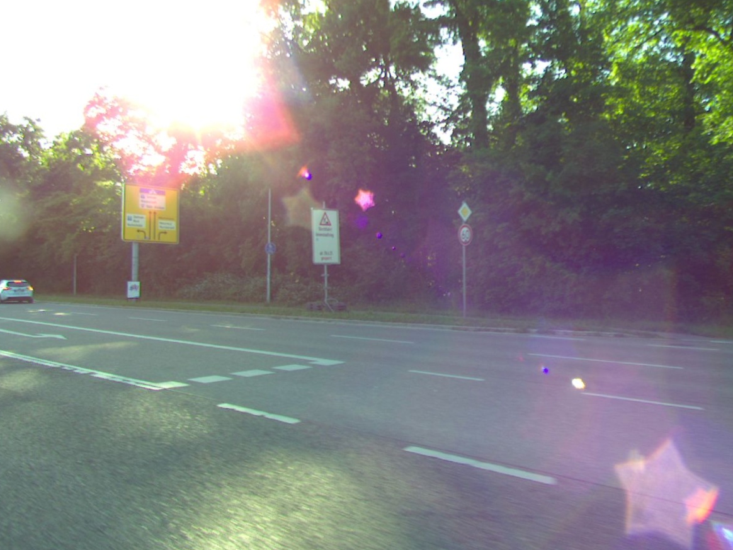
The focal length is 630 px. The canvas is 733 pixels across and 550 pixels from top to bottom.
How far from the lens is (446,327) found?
17976 millimetres

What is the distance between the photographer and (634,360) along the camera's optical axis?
1118 cm

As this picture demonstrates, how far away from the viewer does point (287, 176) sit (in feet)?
110

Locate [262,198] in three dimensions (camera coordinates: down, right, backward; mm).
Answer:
(-4217, -5846, -36422)

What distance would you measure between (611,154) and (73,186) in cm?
4908

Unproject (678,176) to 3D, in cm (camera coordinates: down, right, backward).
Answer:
(-332, 1087, -2097)

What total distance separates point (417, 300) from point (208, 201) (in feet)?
80.8

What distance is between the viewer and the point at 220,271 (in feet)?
147

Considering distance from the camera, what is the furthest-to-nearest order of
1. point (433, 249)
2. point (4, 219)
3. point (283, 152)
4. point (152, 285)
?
1. point (4, 219)
2. point (152, 285)
3. point (433, 249)
4. point (283, 152)

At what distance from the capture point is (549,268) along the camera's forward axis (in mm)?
21085

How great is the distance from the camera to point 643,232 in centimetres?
1868

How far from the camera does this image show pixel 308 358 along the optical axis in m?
11.9

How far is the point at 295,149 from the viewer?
88.5 ft

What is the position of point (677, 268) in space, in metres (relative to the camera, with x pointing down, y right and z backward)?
(-0.21, 10.67, -20.66)

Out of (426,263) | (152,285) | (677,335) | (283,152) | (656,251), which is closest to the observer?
(677,335)

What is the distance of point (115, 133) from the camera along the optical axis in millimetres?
58900

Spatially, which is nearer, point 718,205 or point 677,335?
point 677,335

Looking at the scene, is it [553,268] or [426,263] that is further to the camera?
[426,263]

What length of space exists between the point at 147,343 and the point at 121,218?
30235mm

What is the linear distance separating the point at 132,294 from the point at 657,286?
124ft

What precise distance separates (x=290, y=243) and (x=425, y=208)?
7279mm

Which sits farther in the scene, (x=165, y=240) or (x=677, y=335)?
(x=165, y=240)

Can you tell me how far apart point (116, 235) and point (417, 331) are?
3058 centimetres
